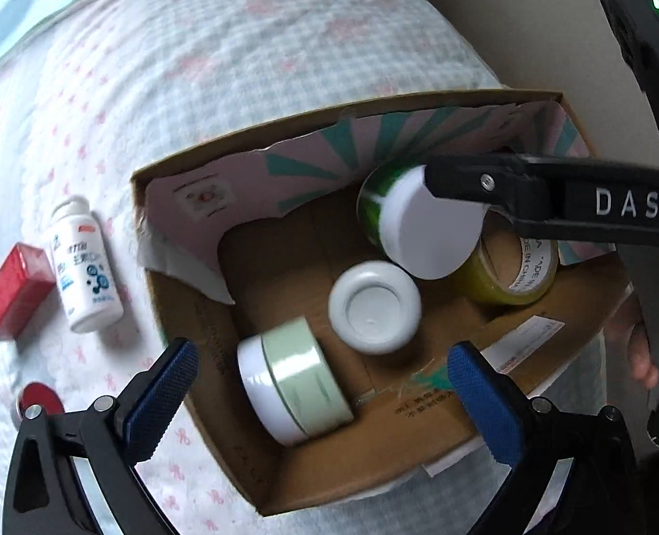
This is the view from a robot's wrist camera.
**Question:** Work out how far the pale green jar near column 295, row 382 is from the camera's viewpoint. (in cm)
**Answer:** Estimated at 13.7 cm.

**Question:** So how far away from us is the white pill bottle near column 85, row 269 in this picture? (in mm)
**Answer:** 158 mm from the camera.

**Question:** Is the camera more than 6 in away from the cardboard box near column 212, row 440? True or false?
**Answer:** False

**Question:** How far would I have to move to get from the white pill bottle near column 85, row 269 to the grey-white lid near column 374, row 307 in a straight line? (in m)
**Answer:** Around 0.200 m.

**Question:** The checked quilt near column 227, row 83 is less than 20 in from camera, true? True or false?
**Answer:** True

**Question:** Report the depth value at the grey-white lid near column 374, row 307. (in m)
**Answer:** 0.171 m or so.

